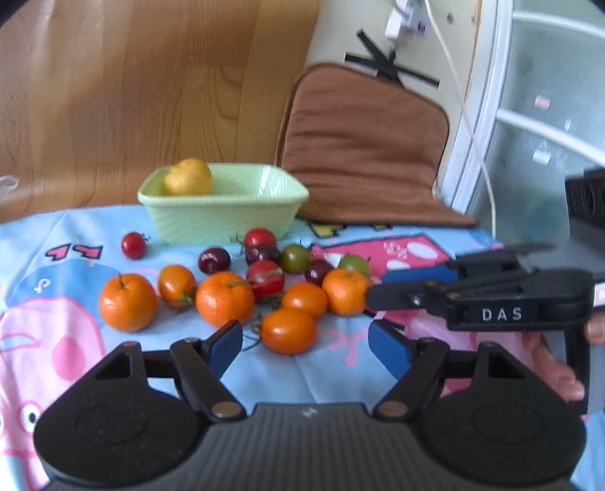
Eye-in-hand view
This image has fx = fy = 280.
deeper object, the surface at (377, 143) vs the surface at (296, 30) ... The surface at (377, 143).
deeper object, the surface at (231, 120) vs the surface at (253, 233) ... The surface at (231, 120).
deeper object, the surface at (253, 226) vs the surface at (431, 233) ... The surface at (431, 233).
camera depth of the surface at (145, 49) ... 249 mm.
